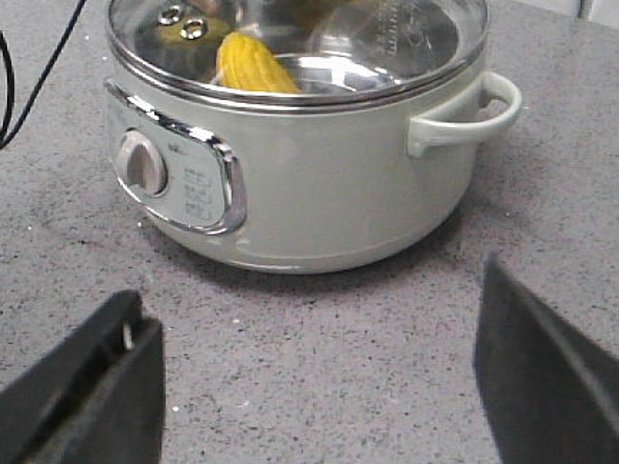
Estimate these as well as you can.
Do we move right or left to line up with the corn @ x=246, y=66? -> left
how much distance between gripper fingers and the knob
(Unit: cm) -> 29.5 centimetres
Is my end effector aligned on the pot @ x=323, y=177 inside 4 centimetres? -> no
Teleop check — nudging the hand 10 centimetres forward, would it still be short of the pot? -> yes
